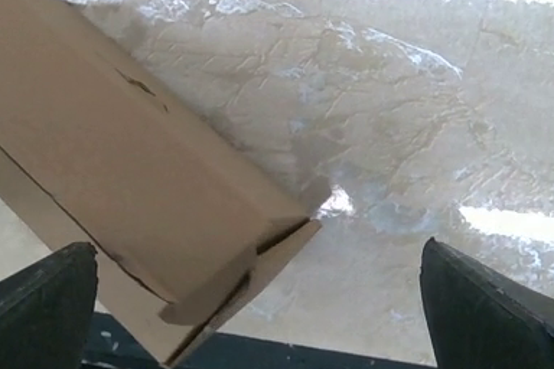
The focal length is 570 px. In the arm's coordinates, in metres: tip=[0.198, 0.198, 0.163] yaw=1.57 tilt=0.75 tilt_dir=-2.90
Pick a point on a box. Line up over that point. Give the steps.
Box: at (74, 134)
Going straight down, the gripper lands at: (322, 177)
Offset right in the picture ≈ -0.067 m
Offset up in the picture ≈ 0.028 m
Picture right, in the arm's axes = (cos(yaw), sin(yaw)) = (cos(1.57), sin(1.57)) = (0.001, 1.000)
Picture up, in the arm's axes = (-sin(yaw), cos(yaw)) = (-1.000, 0.001)
Move = offset right * picture right + offset up * picture up = -0.067 * (0.001, 1.000) + 0.028 * (-1.000, 0.001) = (-0.028, -0.067) m
Goal = tip + move = (0.198, 0.198) + (-0.028, -0.067) = (0.170, 0.131) m
Distance to move = sqrt((-0.028)^2 + (-0.067)^2) = 0.073 m
Lined up before moving (within 0.02 m)? 0.073 >= 0.02, so no
